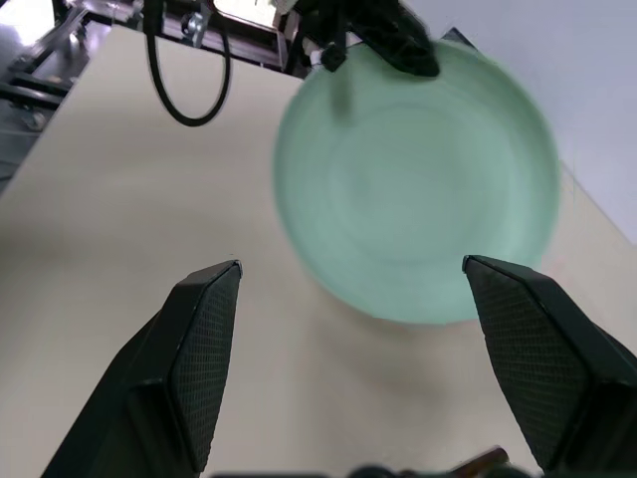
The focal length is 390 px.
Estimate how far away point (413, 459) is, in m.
0.25
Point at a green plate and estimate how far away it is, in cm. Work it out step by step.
Pixel: (405, 173)
Edges: (274, 182), (558, 182)
Size in pixels = 558 − 274 = 284 px
True size ≈ 18.5 cm
Depth = focal length × true size ÷ size in pixels = 390 × 18.5 ÷ 284 = 25.4 cm
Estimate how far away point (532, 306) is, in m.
0.07
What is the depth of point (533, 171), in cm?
25.9
